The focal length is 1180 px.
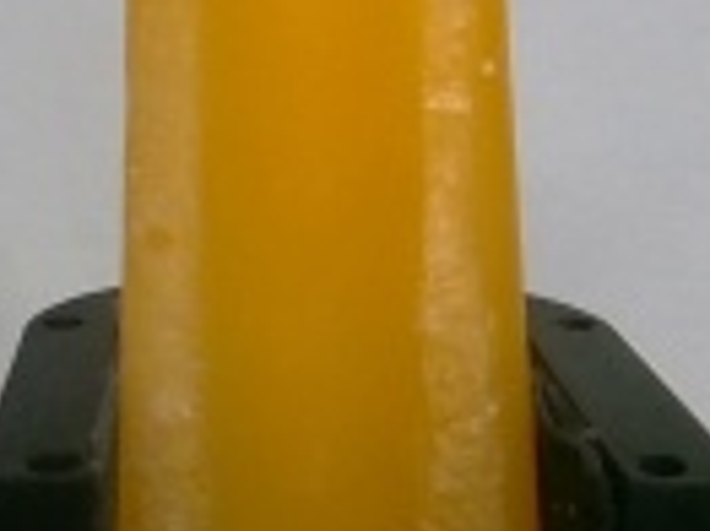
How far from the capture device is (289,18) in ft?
0.323

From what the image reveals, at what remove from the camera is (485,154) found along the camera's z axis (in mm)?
96

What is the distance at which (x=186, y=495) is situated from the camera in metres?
0.084

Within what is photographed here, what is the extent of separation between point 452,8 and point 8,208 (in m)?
0.145

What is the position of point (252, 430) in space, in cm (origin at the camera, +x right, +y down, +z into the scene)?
(-0.8, 1.2, 8.6)

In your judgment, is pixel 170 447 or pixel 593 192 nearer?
pixel 170 447

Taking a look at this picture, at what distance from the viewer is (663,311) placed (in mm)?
234

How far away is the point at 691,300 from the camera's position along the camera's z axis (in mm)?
236

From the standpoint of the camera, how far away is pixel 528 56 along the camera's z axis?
246 mm

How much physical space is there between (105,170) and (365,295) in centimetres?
14.8

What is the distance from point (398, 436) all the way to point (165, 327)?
0.019 m

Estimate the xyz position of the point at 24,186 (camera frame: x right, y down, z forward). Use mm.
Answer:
(-64, -15, 226)

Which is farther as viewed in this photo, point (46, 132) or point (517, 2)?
point (517, 2)

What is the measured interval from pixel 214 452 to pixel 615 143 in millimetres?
174

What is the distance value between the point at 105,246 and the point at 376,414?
0.480 feet

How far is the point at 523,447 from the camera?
90 millimetres

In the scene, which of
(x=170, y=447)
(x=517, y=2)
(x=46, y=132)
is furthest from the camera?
(x=517, y=2)

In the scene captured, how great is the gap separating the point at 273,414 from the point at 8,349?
0.143 m

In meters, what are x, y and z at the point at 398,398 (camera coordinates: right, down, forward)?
(0.003, 0.010, 0.088)

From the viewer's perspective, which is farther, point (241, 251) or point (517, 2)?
point (517, 2)

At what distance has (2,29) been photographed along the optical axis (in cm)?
23.4

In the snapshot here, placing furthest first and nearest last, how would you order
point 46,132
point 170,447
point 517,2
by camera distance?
point 517,2
point 46,132
point 170,447

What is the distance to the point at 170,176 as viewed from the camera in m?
0.093
